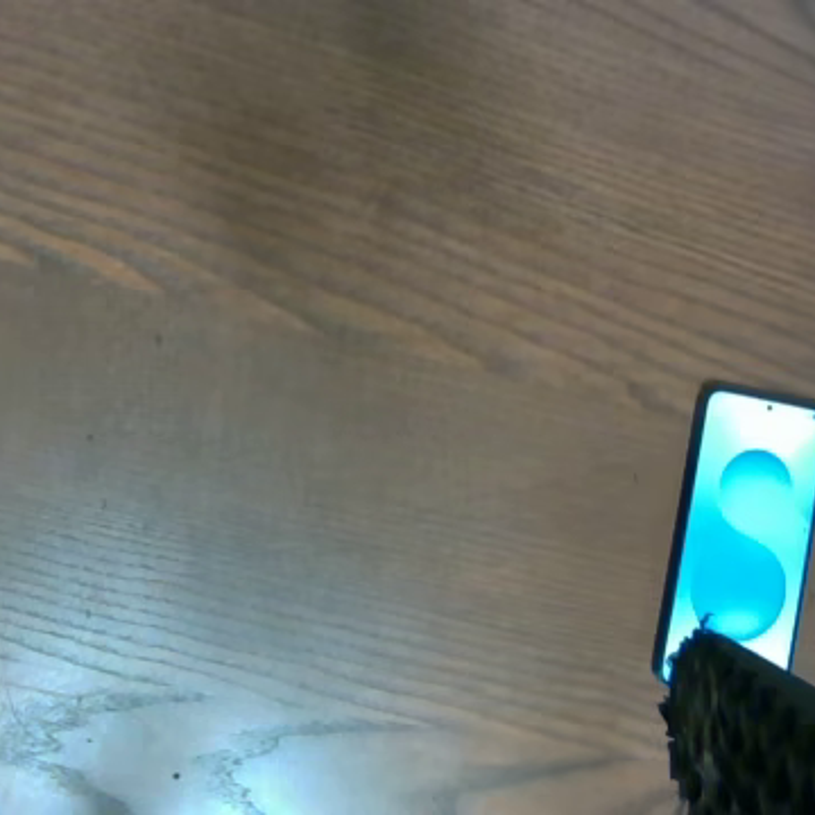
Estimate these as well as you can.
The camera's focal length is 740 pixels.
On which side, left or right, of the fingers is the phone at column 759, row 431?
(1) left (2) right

2

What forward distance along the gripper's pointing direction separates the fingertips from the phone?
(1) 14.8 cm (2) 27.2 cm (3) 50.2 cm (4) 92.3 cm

2

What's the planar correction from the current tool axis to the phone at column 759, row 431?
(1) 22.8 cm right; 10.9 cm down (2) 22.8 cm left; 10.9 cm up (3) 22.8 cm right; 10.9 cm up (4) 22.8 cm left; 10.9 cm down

1

